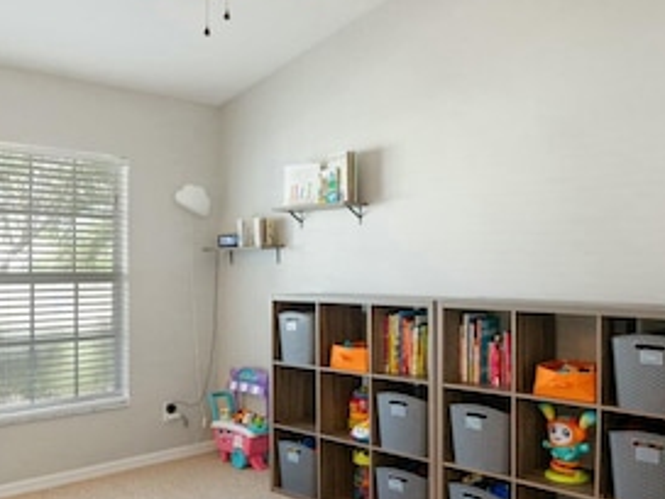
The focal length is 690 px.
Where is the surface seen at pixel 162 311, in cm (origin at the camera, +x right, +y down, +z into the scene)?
(-117, 43, 459)

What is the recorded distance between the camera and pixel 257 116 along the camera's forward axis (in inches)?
185

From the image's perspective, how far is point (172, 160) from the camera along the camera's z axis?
4670 millimetres

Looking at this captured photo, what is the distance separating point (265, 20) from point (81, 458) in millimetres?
2853

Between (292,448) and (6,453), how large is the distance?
5.40 feet

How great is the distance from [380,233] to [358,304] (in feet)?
1.52

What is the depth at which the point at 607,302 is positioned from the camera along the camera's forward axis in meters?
3.06

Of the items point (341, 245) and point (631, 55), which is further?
point (341, 245)

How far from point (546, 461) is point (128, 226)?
286 centimetres

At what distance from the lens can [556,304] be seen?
2.93m

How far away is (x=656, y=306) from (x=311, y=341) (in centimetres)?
179

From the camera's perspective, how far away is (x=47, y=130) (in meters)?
4.04

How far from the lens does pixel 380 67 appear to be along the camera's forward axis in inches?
157

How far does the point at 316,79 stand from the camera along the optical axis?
4329 millimetres

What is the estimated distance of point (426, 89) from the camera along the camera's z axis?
149 inches

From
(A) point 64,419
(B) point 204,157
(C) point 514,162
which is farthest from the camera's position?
(B) point 204,157

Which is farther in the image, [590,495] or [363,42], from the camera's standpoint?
[363,42]

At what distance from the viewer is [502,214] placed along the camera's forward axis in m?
3.48

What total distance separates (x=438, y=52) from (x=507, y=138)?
64cm

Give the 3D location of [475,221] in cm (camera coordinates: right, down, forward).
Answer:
(72, -14, 358)

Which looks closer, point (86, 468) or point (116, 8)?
point (116, 8)

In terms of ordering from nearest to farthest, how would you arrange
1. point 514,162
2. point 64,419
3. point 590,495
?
point 590,495, point 514,162, point 64,419

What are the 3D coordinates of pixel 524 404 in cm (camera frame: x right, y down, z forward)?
(84, 69, 309)
